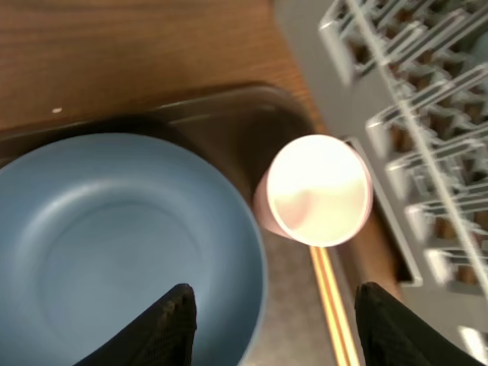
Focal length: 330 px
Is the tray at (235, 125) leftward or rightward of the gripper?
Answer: Left, judging by the image.
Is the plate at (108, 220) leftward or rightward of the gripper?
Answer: Left, judging by the image.
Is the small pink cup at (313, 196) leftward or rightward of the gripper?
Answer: Right, judging by the image.
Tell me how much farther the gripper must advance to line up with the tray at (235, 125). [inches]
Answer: The tray at (235, 125): 8.9 in.
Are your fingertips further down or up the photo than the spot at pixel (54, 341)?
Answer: The fingertips are further up in the photo.
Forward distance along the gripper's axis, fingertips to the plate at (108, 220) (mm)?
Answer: Estimated 148 mm.
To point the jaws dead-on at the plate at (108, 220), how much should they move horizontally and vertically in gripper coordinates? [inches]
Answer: The alignment correction needed for the plate at (108, 220) in the gripper's frame is 5.2 in to the left and 2.7 in down.
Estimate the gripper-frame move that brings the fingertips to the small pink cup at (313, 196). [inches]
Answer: Shift 1.2 in to the right, 2.3 in down and 6.8 in forward.
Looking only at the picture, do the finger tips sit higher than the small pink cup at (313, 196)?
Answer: No.
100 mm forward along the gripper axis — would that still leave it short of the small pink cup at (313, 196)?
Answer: Yes
